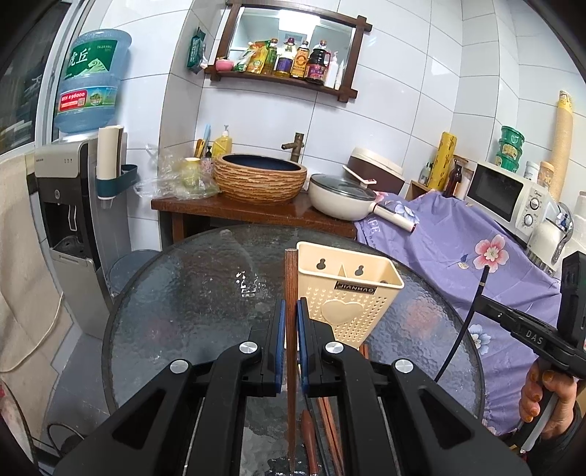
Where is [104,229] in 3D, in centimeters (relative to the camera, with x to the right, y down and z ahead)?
(-69.8, -6.1, 61.9)

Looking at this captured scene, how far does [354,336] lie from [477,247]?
0.768 m

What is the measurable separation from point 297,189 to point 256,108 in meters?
0.531

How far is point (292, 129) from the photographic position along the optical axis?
3.448 ft

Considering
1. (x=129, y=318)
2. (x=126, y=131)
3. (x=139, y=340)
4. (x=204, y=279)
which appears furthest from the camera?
(x=126, y=131)

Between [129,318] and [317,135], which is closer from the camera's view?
[129,318]

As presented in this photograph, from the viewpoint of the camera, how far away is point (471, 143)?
0.879 m

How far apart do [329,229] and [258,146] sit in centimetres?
61.2

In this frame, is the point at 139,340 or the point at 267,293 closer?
the point at 139,340

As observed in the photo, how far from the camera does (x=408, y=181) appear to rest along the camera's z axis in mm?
1225

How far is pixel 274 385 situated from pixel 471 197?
1.216 meters

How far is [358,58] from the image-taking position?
2.781 ft

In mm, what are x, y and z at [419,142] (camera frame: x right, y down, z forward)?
(771, -631, 1100)

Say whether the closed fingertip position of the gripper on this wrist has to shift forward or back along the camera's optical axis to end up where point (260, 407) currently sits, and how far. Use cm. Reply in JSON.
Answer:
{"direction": "forward", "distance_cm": 10.4}

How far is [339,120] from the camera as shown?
3.402 ft

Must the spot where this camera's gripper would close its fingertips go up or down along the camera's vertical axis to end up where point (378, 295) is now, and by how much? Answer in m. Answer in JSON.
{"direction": "down", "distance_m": 0.028}

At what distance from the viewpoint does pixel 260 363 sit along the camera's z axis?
0.068 m

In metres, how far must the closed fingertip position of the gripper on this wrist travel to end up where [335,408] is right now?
0.229

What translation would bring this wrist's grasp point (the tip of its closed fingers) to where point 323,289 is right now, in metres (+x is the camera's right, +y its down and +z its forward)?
(0.037, 0.017, 0.133)

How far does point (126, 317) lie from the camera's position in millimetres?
292

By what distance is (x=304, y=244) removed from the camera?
12.17 inches

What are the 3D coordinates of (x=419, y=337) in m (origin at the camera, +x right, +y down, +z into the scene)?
(0.265, 0.191, 0.389)

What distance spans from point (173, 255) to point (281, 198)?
1.564ft

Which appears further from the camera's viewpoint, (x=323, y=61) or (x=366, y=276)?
(x=323, y=61)

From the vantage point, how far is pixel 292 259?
11.3cm

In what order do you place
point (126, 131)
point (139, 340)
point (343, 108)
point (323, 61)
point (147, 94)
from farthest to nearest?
1. point (343, 108)
2. point (323, 61)
3. point (126, 131)
4. point (147, 94)
5. point (139, 340)

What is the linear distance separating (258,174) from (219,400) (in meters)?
0.752
